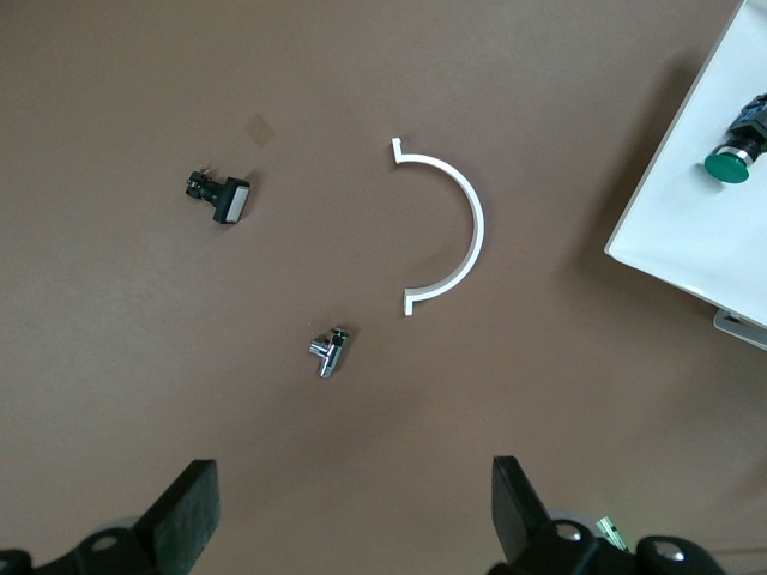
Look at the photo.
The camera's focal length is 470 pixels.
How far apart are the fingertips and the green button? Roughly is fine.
44 cm away.
